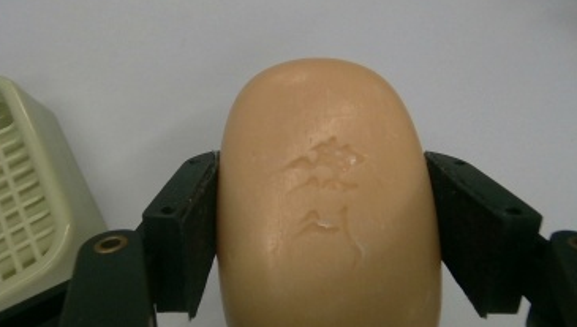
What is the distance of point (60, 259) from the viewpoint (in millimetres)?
144

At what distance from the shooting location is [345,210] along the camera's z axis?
7.6cm

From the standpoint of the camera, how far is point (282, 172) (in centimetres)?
7.9

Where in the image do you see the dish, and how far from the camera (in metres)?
[7, 196], 0.169 metres

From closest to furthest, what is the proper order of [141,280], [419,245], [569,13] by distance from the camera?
[141,280] < [419,245] < [569,13]

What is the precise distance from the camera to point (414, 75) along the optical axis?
222mm

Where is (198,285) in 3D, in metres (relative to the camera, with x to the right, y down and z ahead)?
(-0.020, 0.027, 0.076)

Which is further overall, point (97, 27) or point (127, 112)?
point (97, 27)

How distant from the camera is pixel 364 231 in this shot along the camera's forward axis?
0.075m

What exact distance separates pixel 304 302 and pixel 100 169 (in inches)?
6.54

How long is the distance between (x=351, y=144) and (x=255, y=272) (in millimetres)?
36

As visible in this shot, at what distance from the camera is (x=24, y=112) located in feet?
0.562

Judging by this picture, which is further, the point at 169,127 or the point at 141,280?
the point at 169,127

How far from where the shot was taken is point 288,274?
0.072 meters

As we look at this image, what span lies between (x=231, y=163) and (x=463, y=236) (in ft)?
0.186

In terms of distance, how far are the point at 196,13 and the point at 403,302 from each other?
23.6 cm

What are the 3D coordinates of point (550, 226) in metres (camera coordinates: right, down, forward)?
(0.140, 0.034, 0.183)

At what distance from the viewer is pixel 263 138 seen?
3.27 inches
